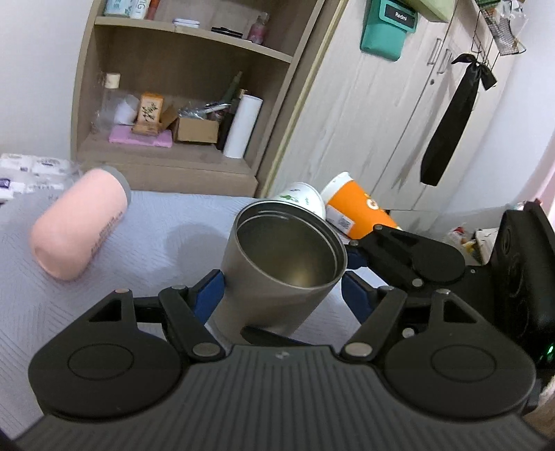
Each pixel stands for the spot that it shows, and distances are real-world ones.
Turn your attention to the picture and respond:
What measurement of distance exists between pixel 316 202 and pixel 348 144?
0.417 m

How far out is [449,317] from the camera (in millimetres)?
77

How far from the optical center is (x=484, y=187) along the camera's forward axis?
3.489 feet

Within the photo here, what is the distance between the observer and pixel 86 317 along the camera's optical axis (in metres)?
0.064

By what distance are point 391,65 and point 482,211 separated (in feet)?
3.271

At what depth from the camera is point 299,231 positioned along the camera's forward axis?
0.604 ft

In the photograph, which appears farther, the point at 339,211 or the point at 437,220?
the point at 437,220

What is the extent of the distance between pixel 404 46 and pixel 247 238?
2.288 ft

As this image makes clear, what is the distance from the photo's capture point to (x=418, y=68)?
600mm

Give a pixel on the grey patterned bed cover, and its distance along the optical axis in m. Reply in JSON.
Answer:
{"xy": [156, 228], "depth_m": 0.267}

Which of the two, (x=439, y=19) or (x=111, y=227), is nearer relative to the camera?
(x=111, y=227)

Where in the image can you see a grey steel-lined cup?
(277, 277)

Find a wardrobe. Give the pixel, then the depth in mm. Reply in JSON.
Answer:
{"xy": [398, 121], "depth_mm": 703}

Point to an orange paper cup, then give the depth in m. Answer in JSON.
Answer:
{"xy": [357, 207], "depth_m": 0.383}

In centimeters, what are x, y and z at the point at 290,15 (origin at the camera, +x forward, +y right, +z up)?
(55.2, 2.7, 53.9)

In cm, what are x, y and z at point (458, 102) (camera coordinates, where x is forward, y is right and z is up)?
(62.0, 56.1, 35.3)

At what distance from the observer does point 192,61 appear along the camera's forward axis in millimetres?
674

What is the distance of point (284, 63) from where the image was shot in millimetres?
567

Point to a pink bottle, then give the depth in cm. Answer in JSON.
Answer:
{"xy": [78, 226], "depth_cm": 16.4}

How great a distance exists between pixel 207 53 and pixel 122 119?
327 mm

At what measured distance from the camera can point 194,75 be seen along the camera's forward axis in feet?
2.316

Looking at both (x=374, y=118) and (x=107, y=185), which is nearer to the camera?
(x=107, y=185)
